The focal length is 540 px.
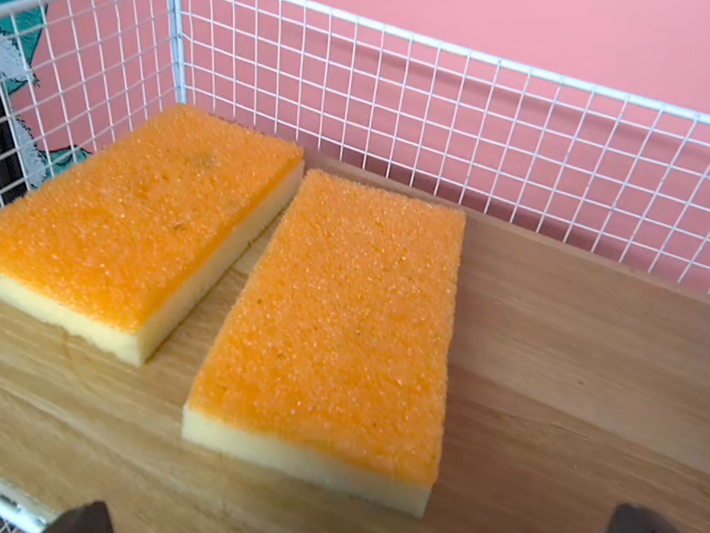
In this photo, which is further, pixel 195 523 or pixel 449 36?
pixel 449 36

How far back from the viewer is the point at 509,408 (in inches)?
7.07

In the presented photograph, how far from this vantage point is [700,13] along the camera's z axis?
0.318 metres

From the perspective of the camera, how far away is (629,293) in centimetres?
23.2

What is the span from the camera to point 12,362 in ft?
0.540

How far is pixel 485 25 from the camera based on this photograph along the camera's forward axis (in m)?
0.376

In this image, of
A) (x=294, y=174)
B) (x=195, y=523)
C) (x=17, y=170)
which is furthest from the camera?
(x=17, y=170)

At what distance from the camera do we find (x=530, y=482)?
0.532 ft

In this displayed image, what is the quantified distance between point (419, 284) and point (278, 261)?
0.049 m

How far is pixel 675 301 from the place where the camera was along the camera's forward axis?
233 millimetres

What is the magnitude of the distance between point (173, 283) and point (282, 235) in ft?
0.136

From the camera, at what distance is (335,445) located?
0.141 metres

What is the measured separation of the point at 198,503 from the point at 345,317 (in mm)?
63

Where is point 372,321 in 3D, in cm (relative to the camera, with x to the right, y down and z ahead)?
(0.6, 1.6, 17.1)

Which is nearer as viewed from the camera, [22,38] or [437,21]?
[437,21]

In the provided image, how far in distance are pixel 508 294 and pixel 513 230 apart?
0.044 metres

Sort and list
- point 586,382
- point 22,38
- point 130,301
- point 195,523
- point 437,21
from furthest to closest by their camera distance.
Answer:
point 22,38 > point 437,21 > point 586,382 > point 130,301 > point 195,523

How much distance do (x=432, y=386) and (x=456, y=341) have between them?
0.045 metres

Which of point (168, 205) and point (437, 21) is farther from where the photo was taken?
point (437, 21)

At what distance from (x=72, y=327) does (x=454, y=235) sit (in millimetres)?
137

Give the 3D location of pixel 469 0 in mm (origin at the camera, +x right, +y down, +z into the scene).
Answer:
(82, -178, 372)

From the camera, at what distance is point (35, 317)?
6.91 inches

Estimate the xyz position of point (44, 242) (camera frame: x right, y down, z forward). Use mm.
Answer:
(-101, -8, 173)
